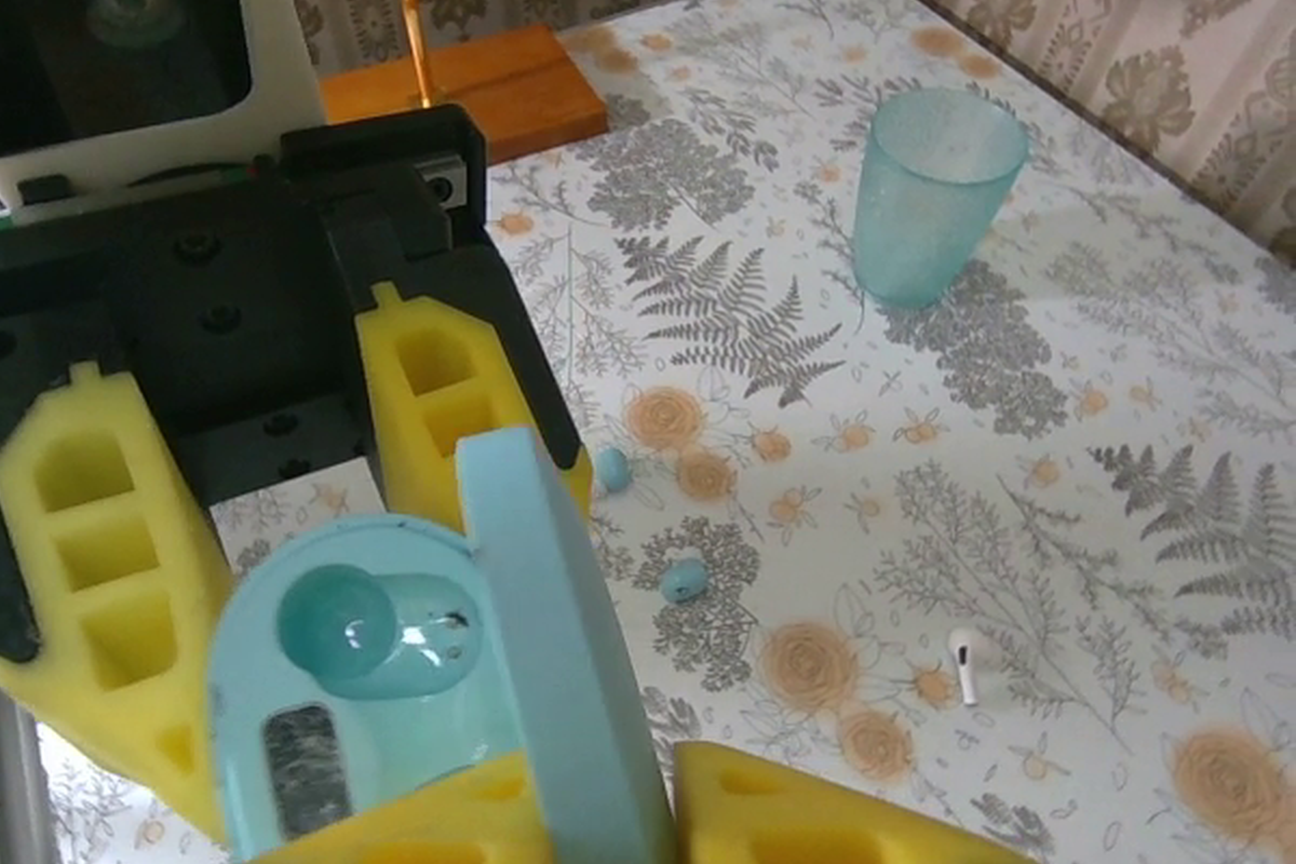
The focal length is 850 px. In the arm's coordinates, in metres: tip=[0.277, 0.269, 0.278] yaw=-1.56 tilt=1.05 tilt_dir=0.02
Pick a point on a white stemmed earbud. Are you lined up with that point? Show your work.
White stemmed earbud: at (962, 640)
Spot straight below the gripper: (621, 783)
Offset right in the picture ~ 0.149 m
Offset up in the picture ~ 0.119 m
Picture right, in the arm's axes = (cos(yaw), sin(yaw)) = (cos(-1.56), sin(-1.56)) = (0.011, -1.000)
Picture up, in the arm's axes = (-sin(yaw), cos(yaw)) = (1.000, 0.011)
Move = offset right * picture right + offset up * picture up = 0.149 * (0.011, -1.000) + 0.119 * (1.000, 0.011) = (0.121, -0.148) m
Target = tip + move = (0.277, 0.269) + (0.121, -0.148) = (0.398, 0.121) m
Length of the move = sqrt(0.121**2 + (-0.148)**2) = 0.191 m
Lined up (within 0.02 m)? 0.191 >= 0.02, so no
